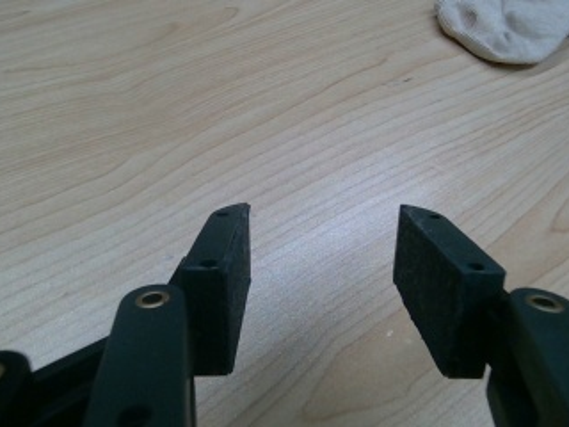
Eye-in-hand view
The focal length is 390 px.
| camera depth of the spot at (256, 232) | 0.159 m. |
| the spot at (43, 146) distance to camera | 0.181 m. |
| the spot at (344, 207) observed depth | 0.167 m. |
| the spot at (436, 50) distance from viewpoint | 0.235 m. |
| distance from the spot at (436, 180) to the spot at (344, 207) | 0.047 m. |
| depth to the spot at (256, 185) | 0.172 m. |
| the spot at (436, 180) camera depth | 0.177 m. |
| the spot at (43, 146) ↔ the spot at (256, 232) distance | 0.111 m. |
